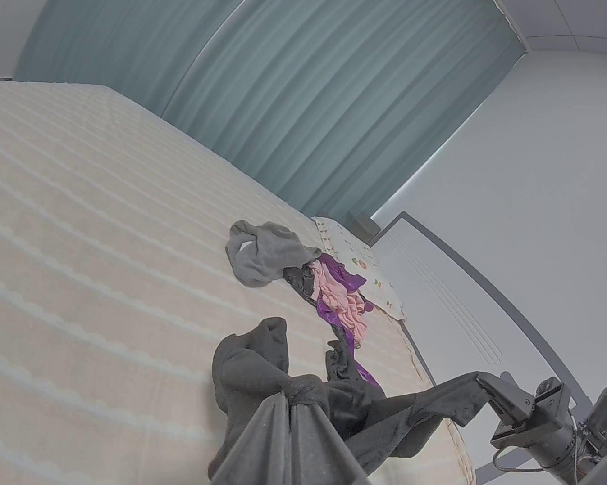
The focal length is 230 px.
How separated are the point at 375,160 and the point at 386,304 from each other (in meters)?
1.14

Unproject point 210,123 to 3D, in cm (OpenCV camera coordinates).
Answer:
(-61.1, -82.2, 145.0)

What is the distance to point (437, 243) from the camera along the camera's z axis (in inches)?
46.87

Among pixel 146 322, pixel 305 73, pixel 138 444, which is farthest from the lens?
pixel 305 73

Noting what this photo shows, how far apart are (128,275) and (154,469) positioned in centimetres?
26.9

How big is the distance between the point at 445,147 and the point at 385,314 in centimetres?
143.2

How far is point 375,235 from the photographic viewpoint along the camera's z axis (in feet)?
5.48

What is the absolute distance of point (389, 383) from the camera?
0.58 meters

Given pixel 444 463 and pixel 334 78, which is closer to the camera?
pixel 444 463

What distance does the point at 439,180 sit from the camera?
1498 mm

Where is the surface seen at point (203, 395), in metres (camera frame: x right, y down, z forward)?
(-0.128, 0.192, 0.241)

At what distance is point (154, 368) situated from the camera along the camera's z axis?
0.22m

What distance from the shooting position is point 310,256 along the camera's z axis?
65.4cm

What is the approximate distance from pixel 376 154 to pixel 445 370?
1488mm

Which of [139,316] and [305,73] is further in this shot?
[305,73]

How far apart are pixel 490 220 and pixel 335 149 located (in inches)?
42.84

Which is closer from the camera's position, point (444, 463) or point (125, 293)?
point (125, 293)

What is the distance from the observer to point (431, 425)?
18.4cm

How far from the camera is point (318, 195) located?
1.80 m

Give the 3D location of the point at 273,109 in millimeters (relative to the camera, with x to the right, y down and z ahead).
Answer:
(-186, -891, 1469)

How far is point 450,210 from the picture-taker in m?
1.27

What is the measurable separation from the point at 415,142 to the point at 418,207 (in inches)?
21.99

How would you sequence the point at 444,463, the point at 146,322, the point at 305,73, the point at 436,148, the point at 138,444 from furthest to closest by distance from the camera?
the point at 436,148, the point at 305,73, the point at 444,463, the point at 146,322, the point at 138,444
